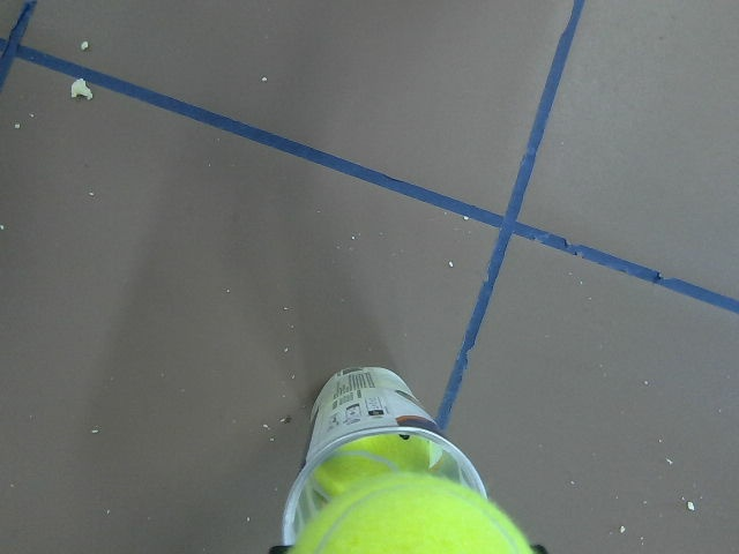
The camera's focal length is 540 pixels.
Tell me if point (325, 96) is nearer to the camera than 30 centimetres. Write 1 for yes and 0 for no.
0
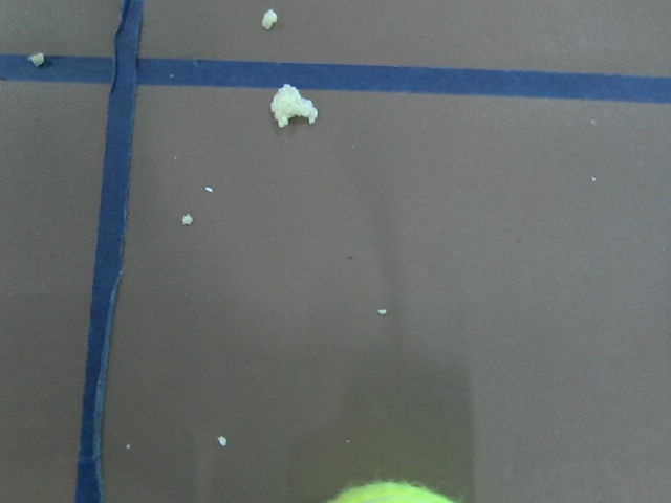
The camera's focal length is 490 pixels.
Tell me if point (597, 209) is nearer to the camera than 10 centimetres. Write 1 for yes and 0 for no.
0
